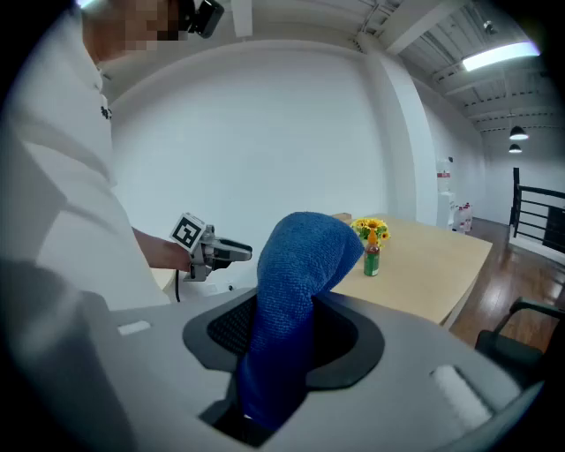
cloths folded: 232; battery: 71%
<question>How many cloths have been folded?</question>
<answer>232 cloths have been folded.</answer>
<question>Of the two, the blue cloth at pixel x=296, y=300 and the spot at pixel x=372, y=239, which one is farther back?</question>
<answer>spot at pixel x=372, y=239</answer>
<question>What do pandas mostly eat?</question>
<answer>Pandas mostly eat bamboo.</answer>
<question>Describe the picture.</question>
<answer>A wide-angle view shows a gripper holding a blue cloth, with a person in white holding another gripper on the left and a wooden table with sunflowers in a bright white room behind.</answer>
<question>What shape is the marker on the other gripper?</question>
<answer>The marker is square.</answer>
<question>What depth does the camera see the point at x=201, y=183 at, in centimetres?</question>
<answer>94.6</answer>
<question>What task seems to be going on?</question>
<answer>A gripper seems to be picking up or handling a piece of fabric.</answer>
